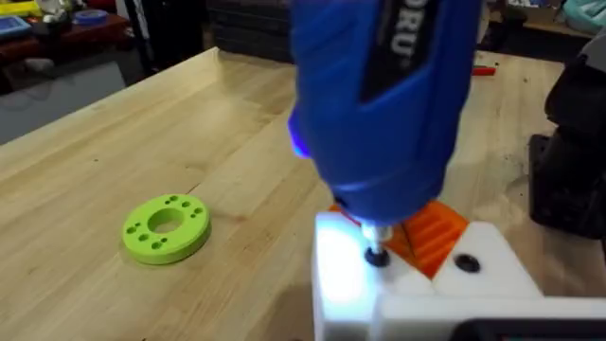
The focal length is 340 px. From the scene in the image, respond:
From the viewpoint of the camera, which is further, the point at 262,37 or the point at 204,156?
the point at 262,37

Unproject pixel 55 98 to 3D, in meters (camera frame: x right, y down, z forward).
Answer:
(-0.974, -0.301, 1.369)

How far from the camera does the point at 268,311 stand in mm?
310

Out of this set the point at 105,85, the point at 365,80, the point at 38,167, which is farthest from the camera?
the point at 105,85

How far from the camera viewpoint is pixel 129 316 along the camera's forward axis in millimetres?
304

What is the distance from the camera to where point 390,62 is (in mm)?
94

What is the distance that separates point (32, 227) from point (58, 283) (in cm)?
9.9

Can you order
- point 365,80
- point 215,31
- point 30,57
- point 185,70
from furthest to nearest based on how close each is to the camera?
point 30,57 > point 215,31 > point 185,70 > point 365,80

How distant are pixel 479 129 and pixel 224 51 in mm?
596

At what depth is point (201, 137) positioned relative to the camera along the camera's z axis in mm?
536

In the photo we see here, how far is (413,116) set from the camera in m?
0.10

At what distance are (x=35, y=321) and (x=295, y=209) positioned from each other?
0.874 feet

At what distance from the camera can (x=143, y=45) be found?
249.9 centimetres

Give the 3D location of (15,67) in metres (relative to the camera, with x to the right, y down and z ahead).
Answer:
(-1.044, -0.389, 1.263)

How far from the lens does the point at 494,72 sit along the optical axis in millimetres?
735

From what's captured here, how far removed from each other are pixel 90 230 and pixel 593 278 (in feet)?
1.72

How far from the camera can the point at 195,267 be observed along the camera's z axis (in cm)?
34.6

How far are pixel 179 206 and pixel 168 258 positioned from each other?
64 mm

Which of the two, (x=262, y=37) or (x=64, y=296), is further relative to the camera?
(x=262, y=37)

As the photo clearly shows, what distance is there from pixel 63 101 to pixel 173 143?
3.875 feet

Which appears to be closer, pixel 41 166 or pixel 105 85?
pixel 41 166

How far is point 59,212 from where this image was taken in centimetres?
40.6

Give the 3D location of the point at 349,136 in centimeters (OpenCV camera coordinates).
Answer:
(1.5, -1.1, 10.6)
